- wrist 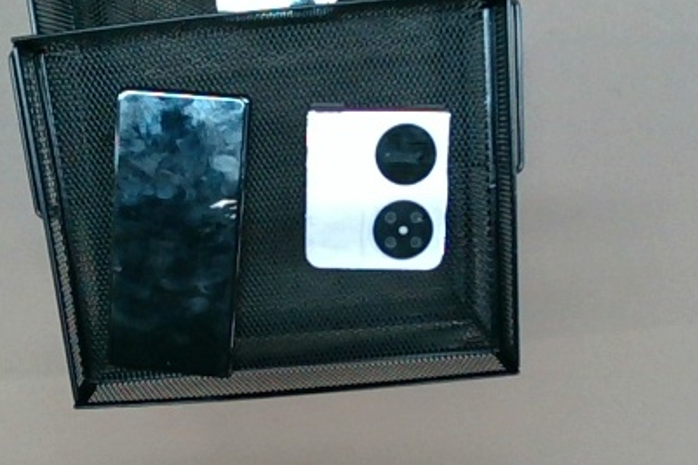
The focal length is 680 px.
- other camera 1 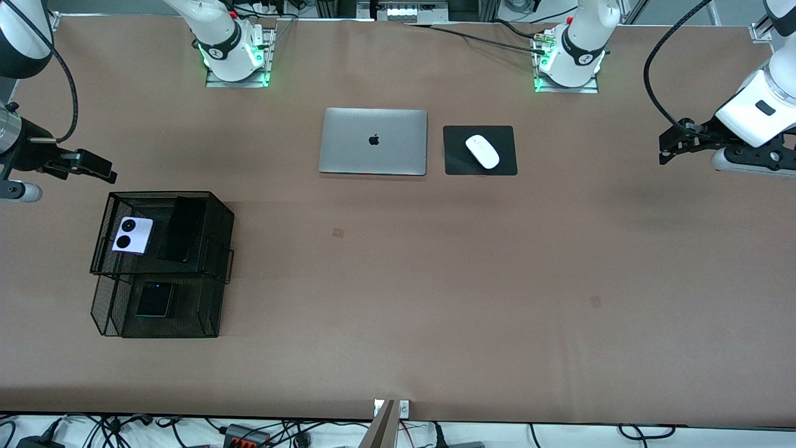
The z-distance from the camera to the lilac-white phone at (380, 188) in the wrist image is 35.5cm.
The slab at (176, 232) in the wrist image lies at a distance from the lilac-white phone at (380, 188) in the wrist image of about 11.3cm.
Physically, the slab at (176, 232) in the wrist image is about 15.6cm in length.
